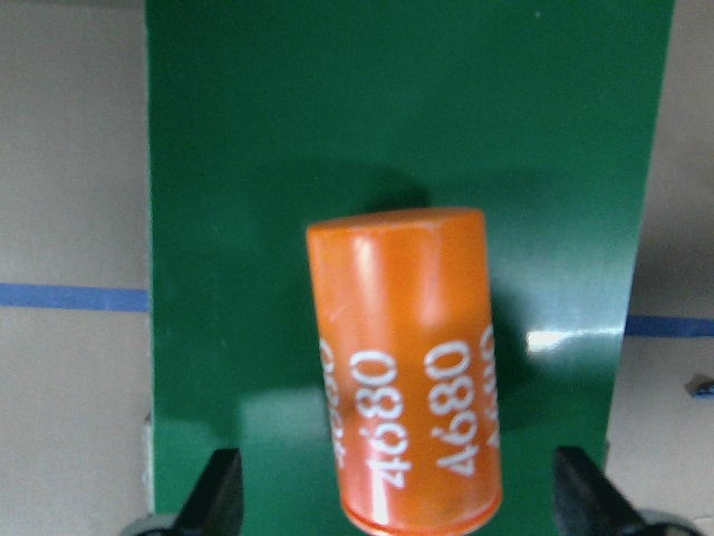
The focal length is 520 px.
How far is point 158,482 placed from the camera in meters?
0.162

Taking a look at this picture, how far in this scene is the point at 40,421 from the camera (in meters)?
0.231

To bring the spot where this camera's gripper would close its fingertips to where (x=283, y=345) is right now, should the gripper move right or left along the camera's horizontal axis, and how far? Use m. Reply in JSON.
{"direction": "left", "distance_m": 0.036}

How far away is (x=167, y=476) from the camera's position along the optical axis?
0.532ft

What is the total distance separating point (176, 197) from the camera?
0.147m

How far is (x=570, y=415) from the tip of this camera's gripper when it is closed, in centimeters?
5.8

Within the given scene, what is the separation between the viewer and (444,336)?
0.122m

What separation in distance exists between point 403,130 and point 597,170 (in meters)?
0.060

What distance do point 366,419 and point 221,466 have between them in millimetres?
40

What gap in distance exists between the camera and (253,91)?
14.4cm

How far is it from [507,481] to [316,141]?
0.127 metres

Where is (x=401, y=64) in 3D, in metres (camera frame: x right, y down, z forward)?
(0.011, -0.057, 0.145)

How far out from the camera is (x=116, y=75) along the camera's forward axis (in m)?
0.208

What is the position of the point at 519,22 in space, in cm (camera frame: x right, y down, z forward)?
(4.5, -6.9, 14.6)

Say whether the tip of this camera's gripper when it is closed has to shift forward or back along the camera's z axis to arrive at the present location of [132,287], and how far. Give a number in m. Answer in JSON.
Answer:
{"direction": "forward", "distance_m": 0.063}

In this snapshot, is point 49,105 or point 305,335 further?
point 49,105

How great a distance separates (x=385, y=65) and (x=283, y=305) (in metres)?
0.075

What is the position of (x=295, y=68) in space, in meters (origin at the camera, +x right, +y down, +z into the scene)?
(-0.019, -0.055, 0.143)

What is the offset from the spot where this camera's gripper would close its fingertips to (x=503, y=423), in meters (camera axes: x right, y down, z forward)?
(0.035, -0.007, 0.008)

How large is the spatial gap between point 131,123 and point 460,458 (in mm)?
181

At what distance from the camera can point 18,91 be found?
20.6 centimetres

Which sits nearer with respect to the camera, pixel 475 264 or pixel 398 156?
pixel 475 264

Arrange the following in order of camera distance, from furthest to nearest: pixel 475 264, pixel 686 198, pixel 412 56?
pixel 686 198 > pixel 412 56 > pixel 475 264

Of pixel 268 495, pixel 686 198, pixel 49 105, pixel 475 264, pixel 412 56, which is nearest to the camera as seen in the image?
pixel 475 264

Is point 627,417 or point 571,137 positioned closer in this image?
point 571,137

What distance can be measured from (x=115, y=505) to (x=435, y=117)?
226mm

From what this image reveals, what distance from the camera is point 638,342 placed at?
24.7cm
